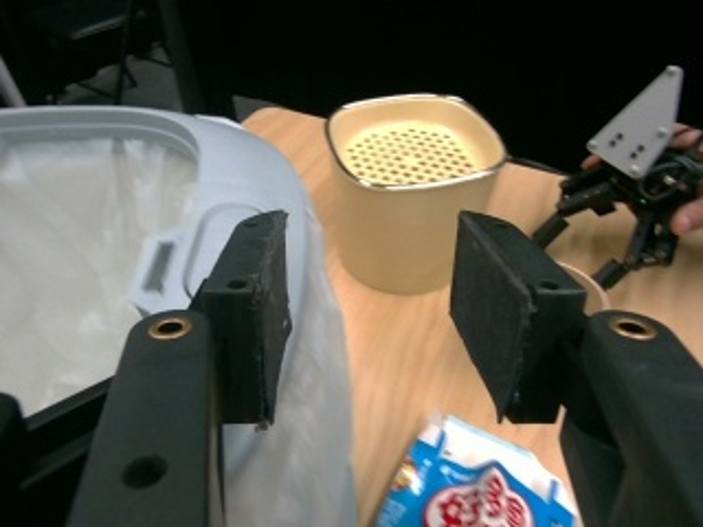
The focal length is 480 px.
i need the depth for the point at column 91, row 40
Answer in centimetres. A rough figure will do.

Its depth is about 203 centimetres.

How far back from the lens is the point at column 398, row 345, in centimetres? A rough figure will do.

41 centimetres.

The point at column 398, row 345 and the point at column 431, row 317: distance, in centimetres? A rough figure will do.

My estimate is 4 centimetres.

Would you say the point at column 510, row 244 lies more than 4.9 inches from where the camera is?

No

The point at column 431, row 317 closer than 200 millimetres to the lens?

No

